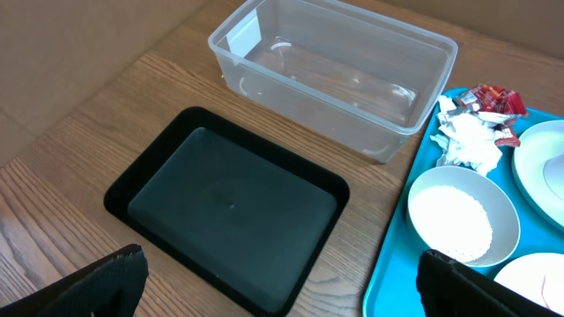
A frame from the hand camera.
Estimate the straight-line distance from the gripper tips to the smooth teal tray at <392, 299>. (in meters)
0.292
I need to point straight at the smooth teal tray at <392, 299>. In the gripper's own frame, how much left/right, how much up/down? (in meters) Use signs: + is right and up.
(0.126, -0.216)
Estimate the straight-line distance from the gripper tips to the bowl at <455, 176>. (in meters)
0.345
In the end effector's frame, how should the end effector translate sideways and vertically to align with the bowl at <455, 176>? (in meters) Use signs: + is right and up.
(0.219, -0.107)
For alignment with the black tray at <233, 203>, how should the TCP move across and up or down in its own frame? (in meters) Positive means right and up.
(-0.067, -0.155)
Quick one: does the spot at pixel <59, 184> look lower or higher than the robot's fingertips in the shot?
higher
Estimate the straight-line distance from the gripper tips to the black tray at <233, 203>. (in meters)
0.304
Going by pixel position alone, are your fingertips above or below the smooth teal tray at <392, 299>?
above
